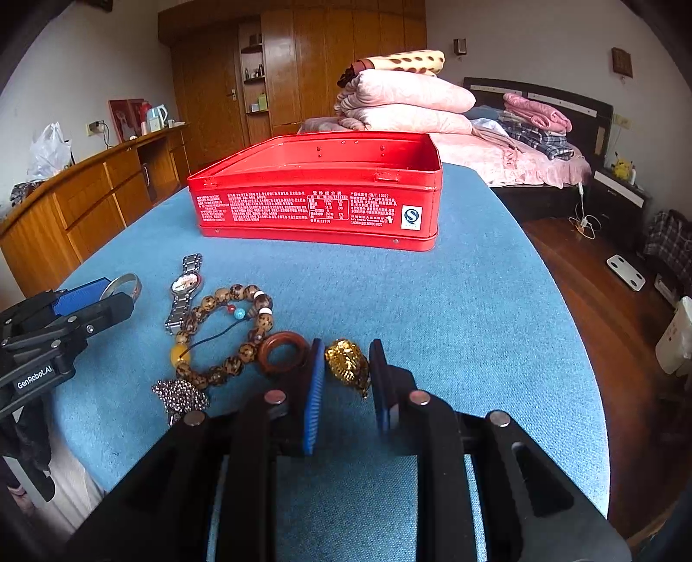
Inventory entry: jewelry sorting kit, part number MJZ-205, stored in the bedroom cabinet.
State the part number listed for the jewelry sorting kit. The part number is MJZ-205.
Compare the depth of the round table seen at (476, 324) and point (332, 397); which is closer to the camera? Point (332, 397).
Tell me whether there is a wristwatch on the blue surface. Yes, there is.
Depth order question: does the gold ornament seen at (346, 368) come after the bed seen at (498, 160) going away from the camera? No.
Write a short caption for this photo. Gripper sorting jewelry in a bedroom
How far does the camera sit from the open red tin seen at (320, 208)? Approx. 20.9 cm.
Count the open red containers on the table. One
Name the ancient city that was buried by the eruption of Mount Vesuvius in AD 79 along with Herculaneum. The city was Pompeii.
